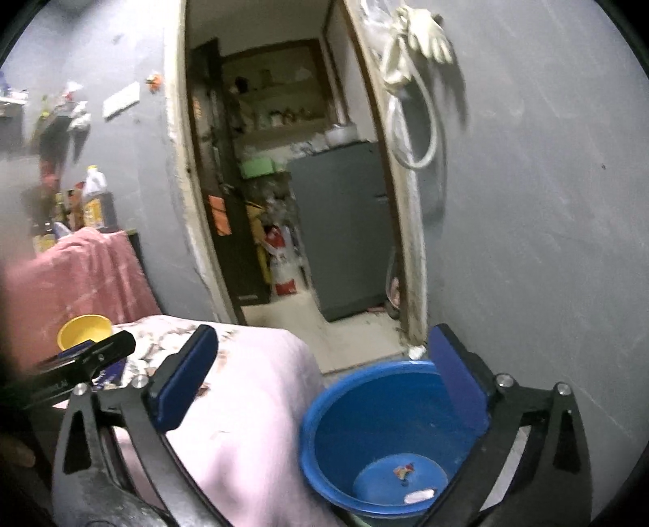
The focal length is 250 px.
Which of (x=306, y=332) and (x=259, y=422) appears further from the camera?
(x=306, y=332)

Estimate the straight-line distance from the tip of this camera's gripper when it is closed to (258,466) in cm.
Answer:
19.4

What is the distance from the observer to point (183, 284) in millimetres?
777

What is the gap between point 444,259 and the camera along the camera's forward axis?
0.85 meters

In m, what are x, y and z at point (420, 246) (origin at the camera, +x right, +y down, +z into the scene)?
(0.358, -0.042, 0.835)

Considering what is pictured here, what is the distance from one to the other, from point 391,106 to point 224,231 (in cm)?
129.1

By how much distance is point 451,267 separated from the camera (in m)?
0.81

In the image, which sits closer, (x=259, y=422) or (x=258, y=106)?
(x=259, y=422)

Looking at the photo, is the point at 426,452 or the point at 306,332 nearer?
the point at 426,452

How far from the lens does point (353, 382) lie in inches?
14.58

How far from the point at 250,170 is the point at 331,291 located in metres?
1.14

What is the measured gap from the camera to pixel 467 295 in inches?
28.88

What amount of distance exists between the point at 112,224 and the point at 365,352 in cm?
109.3

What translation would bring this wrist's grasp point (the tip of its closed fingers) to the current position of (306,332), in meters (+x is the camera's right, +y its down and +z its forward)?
(-0.071, 0.358, 1.160)

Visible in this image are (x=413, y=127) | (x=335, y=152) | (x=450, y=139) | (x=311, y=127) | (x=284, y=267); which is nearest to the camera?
(x=450, y=139)

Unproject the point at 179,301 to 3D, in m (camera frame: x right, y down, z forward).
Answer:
(-0.508, 0.156, 0.787)

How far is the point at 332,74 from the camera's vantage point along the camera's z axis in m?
1.61

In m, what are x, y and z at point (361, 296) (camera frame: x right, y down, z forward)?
(0.217, 0.204, 1.292)

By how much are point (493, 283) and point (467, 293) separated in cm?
15.3

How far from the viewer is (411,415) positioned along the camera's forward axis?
379 mm

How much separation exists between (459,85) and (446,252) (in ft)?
1.89

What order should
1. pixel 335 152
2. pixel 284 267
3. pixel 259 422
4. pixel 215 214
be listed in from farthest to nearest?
pixel 284 267
pixel 215 214
pixel 335 152
pixel 259 422

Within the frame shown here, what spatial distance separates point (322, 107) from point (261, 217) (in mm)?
1067

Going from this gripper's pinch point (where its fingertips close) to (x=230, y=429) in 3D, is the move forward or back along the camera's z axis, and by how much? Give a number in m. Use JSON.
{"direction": "forward", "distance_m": 0.094}

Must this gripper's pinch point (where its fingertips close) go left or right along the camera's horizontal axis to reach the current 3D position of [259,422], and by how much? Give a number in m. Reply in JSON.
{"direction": "left", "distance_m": 0.072}

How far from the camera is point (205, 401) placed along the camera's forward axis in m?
0.26

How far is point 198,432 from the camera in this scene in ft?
0.71
